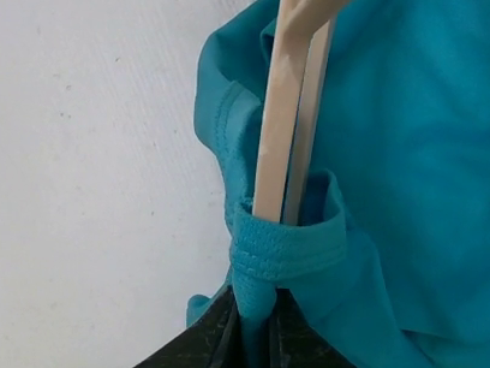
Q1. Tell me the sideways offset of the t-shirt at (474, 239) relative to the end effector. No need to be exact. Don't use digits.
A1. right: ten centimetres

Q2. what is distance of the t-shirt at (474, 239) to the camera
No need to be exact. Don't use digits.
A2. twenty-two centimetres

